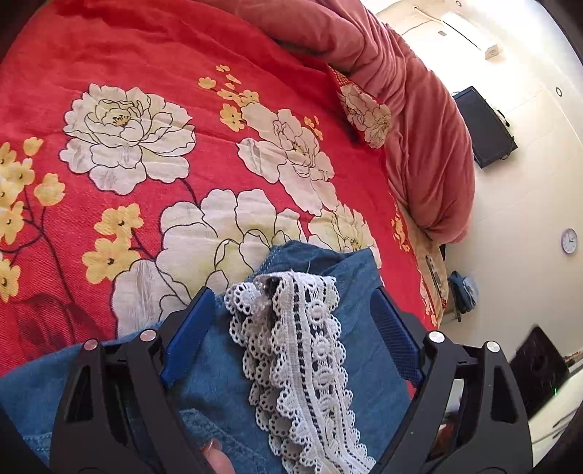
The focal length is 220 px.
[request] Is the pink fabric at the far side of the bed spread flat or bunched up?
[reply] The pink fabric is bunched up in thick folds.
[request] depth from camera for the spot seen at [367, 350]
In millimetres, please. No need to be exact.
[reply] 165 millimeters.
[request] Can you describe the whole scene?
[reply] A gripper with blue pads on its fingers is held over blue fabric with white lacy trim, lying on a red bedspread with cream and yellow flowers. Pink fabric is heaped along the far edge of the bed. Behind it are pale walls, with a dark rectangular object up on one of them.
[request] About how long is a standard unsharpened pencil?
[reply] A standard unsharpened pencil is about 19 centimetres long.
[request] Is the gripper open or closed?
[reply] Open, with a gap between the fingers.
[request] Judging from the image, how far is the red floral bedspread seen at [146, 90] from the heaped pink duvet seen at [418, 109]? In millimetres, please. No need to be exact.
[reply] 617 millimeters.
